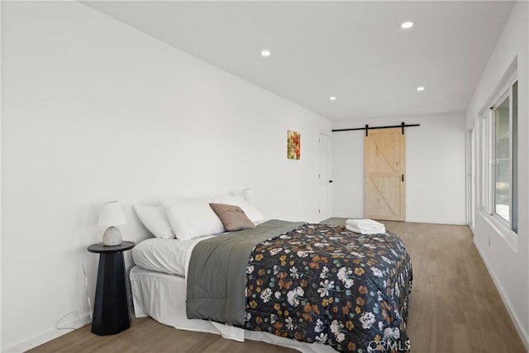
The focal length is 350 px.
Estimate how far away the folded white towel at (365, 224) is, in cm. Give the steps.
Edge pixels: (345, 223), (383, 224)
True span ≈ 35.9 cm
Span in the image = √((383 − 345)² + (224 − 223)²) = 38 px
Distance from the camera = focal length × true span ÷ span in the image = 350 × 35.9 ÷ 38 = 330.7 cm
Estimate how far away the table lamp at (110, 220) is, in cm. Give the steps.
Edge pixels: (107, 201), (117, 245)
True span ≈ 35.5 cm
Span in the image = √((117 − 107)² + (245 − 201)²) = 45 px
Distance from the camera = focal length × true span ÷ span in the image = 350 × 35.5 ÷ 45 = 276.1 cm
